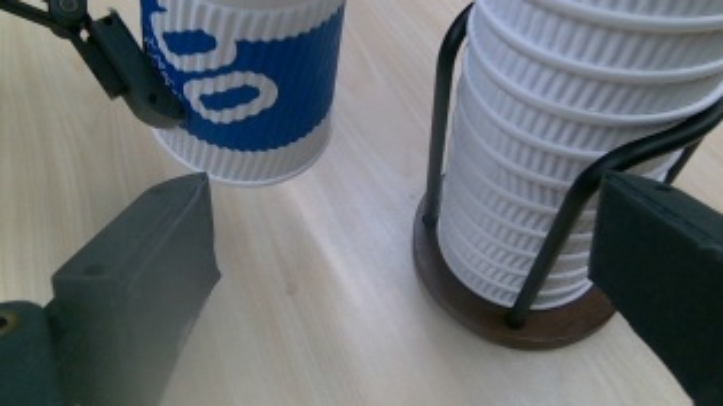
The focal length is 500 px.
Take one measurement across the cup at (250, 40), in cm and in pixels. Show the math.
True size ≈ 5.9 cm
Edges: (143, 40), (338, 40)
Size in pixels = 338 − 143 = 195 px
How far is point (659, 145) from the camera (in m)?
0.136
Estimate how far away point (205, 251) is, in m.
0.089
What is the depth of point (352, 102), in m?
0.336
